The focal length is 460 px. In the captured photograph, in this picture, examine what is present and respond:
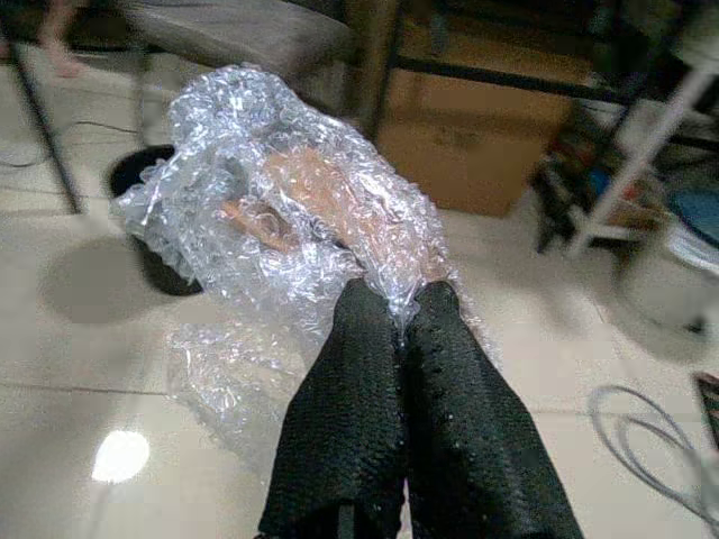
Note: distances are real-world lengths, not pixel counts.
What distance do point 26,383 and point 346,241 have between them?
3.315 ft

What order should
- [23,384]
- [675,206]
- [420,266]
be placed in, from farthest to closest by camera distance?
[675,206]
[23,384]
[420,266]

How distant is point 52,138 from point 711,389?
164.8 cm

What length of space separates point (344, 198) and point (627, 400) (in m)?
1.173

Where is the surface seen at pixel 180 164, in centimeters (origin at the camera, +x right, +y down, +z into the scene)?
(-5.3, -3.0, 13.7)

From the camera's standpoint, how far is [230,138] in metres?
0.137

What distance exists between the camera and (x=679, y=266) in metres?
1.115

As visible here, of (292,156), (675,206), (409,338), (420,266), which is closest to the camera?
(409,338)

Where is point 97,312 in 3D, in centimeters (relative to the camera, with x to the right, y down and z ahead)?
(-56.0, 10.7, 97.8)

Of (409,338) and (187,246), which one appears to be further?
(187,246)

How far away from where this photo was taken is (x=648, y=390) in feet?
3.550

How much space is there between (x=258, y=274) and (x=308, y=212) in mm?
21

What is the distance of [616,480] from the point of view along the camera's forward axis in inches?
35.98

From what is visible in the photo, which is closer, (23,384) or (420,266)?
(420,266)

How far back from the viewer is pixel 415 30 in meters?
1.030

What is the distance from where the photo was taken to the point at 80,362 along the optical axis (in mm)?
903

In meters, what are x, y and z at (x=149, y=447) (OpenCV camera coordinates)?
(-0.379, 0.337, 0.828)

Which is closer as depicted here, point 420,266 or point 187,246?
point 420,266

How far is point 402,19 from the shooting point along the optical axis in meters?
0.890

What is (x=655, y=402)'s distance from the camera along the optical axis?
106.0cm

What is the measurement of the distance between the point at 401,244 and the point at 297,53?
3.548ft

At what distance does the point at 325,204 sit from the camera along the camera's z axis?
117 millimetres

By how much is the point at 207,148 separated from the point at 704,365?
1.430 metres
